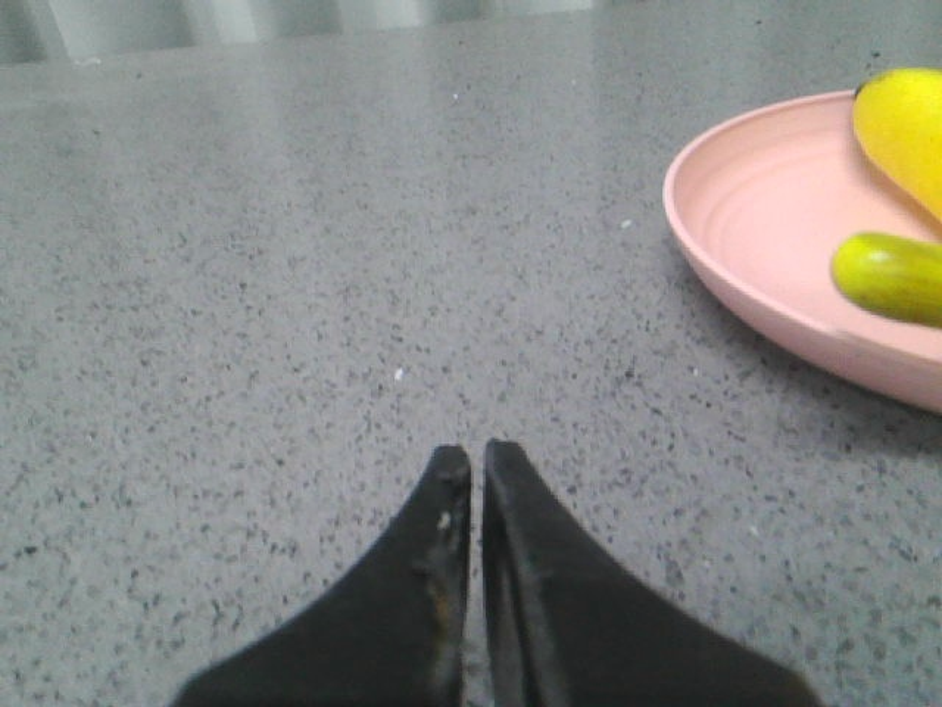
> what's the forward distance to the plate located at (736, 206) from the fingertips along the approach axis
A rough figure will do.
17 cm
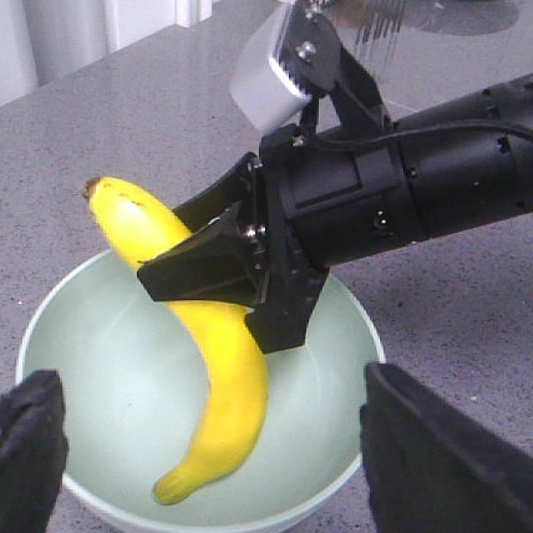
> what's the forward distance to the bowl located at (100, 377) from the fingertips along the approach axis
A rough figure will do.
23 cm
